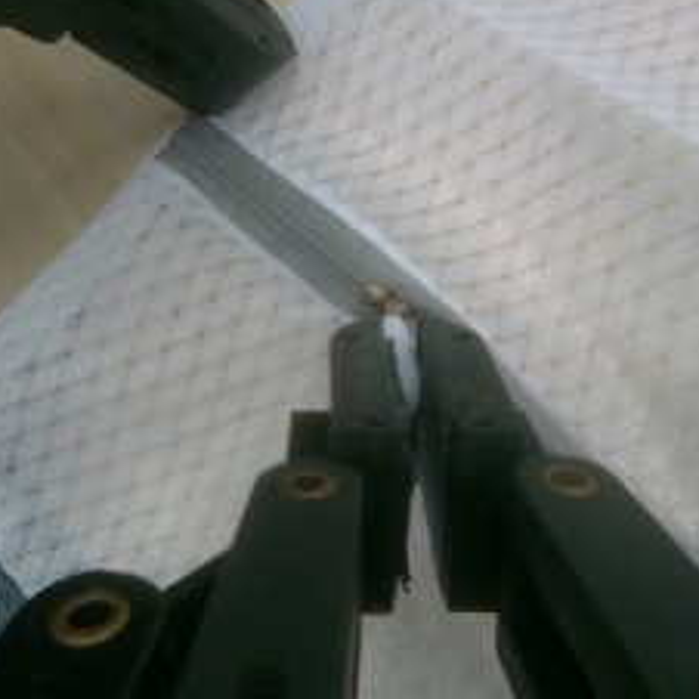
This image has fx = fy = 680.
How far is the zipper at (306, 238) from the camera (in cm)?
14.4
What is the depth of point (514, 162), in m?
0.136
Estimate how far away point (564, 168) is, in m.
0.133
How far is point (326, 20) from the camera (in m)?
0.151
